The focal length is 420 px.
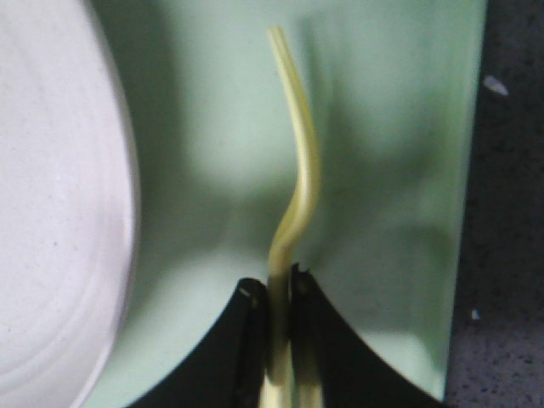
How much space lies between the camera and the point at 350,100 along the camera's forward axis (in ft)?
0.398

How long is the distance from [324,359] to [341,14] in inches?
3.55

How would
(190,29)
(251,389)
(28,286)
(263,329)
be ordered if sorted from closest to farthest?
(251,389) < (263,329) < (190,29) < (28,286)

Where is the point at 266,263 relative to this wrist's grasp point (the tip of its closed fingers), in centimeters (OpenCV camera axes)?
(-0.4, -0.9, 2.2)

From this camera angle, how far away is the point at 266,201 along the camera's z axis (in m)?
0.133

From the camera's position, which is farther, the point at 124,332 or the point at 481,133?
the point at 124,332

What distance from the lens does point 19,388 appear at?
0.152 m

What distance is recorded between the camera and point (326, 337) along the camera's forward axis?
0.265 ft

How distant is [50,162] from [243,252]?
7.0 cm

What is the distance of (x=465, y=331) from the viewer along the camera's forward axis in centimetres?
13.5

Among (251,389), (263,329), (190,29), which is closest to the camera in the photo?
(251,389)

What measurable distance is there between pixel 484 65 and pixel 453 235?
49 mm

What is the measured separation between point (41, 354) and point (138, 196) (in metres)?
0.083

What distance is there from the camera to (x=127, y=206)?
0.110 meters

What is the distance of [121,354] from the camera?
15.6 centimetres

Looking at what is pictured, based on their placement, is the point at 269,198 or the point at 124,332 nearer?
the point at 269,198

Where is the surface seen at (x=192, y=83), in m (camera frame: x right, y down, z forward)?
(-0.023, -0.034, 0.127)

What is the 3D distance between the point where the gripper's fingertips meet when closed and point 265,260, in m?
0.024

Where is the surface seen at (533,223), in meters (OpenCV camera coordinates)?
(0.077, 0.009, 0.124)

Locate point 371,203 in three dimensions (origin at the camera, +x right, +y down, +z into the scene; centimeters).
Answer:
(3.1, 0.3, 12.8)

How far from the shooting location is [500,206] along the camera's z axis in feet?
0.408

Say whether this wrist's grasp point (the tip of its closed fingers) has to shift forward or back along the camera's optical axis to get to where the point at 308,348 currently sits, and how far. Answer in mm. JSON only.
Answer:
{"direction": "back", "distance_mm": 29}

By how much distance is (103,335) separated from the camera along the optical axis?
12.9cm

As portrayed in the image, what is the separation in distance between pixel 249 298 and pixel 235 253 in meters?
0.042

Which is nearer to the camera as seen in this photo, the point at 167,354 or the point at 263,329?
the point at 263,329

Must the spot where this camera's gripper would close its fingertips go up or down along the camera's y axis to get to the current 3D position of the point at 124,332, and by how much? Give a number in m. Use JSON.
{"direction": "down", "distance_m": 0.019}

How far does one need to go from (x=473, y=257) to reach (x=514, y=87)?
5.1 cm
